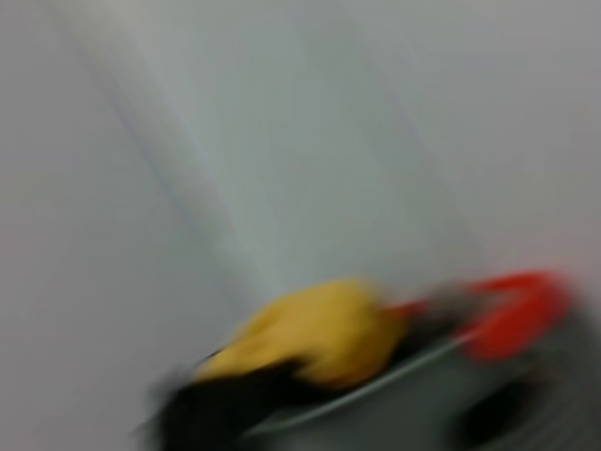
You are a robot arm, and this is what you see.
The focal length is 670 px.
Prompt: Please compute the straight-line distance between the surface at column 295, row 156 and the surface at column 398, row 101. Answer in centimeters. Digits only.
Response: 17.3

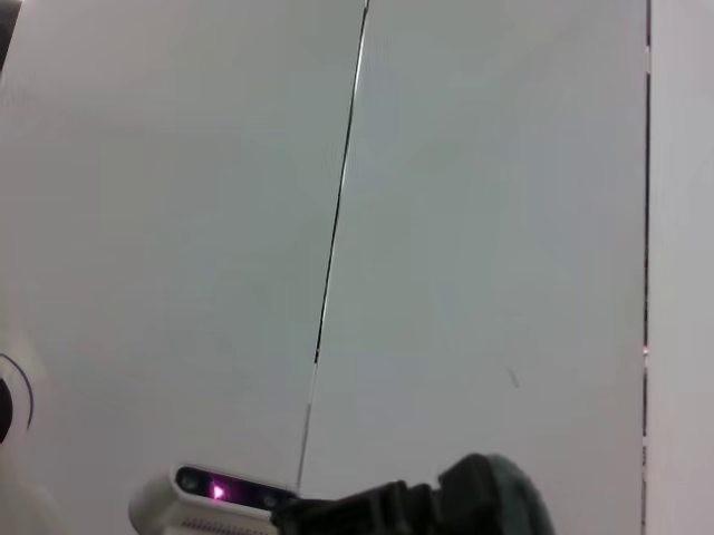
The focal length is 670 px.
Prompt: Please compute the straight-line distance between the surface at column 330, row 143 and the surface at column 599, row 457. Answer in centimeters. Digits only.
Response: 46.3

